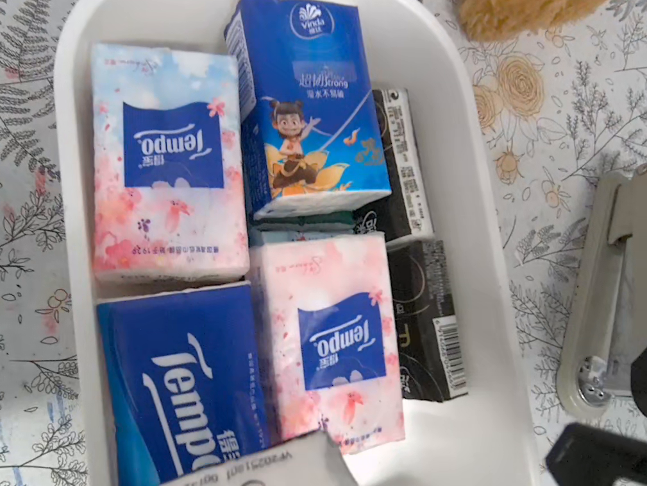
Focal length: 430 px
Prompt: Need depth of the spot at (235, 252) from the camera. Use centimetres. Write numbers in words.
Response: Sixteen centimetres

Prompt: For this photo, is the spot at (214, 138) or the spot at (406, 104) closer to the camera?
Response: The spot at (214, 138)

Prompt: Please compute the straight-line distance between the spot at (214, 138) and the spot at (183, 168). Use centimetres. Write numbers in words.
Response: Two centimetres

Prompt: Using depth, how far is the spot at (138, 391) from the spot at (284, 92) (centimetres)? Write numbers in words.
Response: Twelve centimetres

